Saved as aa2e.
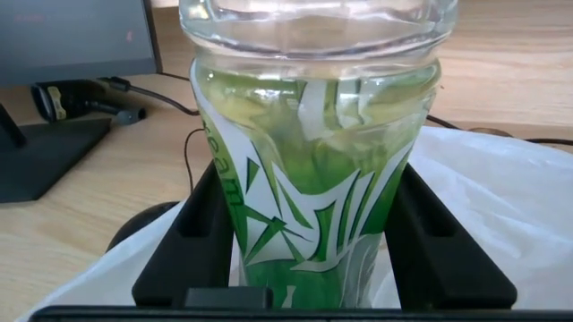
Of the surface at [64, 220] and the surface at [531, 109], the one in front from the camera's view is the surface at [64, 220].
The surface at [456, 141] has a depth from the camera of 11.7 inches.
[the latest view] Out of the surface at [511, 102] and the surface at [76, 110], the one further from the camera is the surface at [76, 110].
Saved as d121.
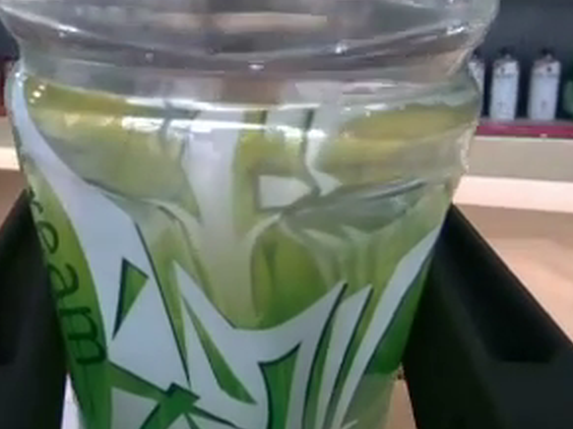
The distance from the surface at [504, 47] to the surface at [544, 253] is 58.5 inches.
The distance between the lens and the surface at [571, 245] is 20.4 inches.
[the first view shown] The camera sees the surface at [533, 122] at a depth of 13.3 inches.
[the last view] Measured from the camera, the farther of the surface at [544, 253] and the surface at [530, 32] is the surface at [530, 32].
